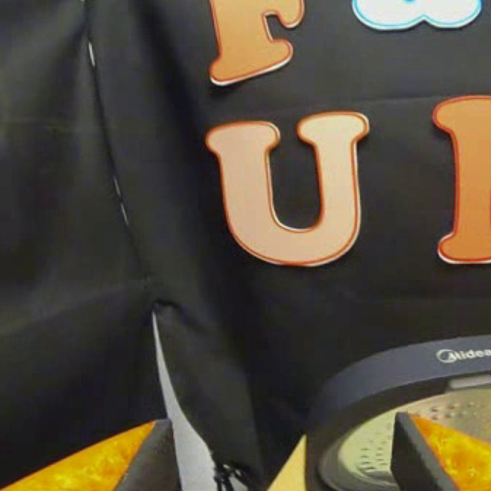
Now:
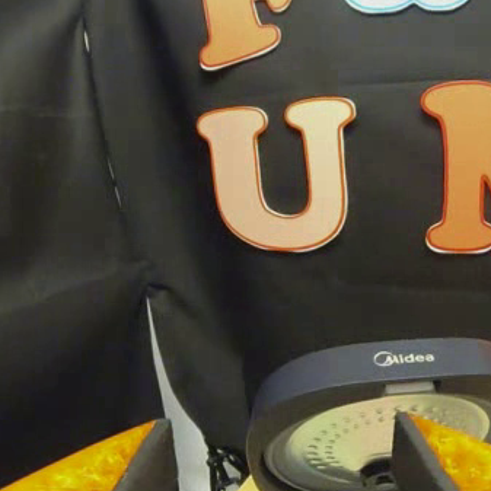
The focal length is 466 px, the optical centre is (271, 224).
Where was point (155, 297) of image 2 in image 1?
[161, 314]
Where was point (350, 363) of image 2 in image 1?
[414, 362]
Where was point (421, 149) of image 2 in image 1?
[433, 162]
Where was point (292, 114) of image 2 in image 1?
[304, 128]
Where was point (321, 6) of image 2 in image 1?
[332, 22]
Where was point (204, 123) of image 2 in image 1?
[214, 137]
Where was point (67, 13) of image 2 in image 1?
[72, 25]
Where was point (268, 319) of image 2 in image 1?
[277, 334]
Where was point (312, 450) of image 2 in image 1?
[364, 453]
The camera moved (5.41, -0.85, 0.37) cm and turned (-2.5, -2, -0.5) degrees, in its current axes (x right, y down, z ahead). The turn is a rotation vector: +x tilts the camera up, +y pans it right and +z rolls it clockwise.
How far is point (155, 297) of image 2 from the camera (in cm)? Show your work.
Match in image 1: (161, 314)
Lens distortion: too large to triangulate
Depth ≈ 113.2 cm
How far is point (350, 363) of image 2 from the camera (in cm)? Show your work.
Match in image 1: (414, 362)
Lens distortion: too large to triangulate
Depth ≈ 28.0 cm
